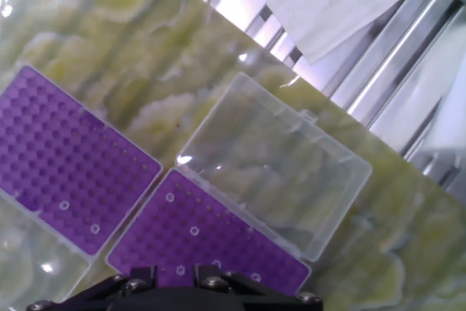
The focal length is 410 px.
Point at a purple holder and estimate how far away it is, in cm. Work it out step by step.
Pixel: (51, 155)
Endpoints: (25, 207), (93, 115)
Span in pixels = sqrt((93 - 25)^2 + (207 - 115)^2) = 114 px
Actual span ≈ 8.1 cm
Depth = focal length * actual span / span in pixels = 410 * 8.1 / 114 = 29.1 cm
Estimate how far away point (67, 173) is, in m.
0.287
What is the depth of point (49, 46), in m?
0.330
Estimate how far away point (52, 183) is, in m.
0.287
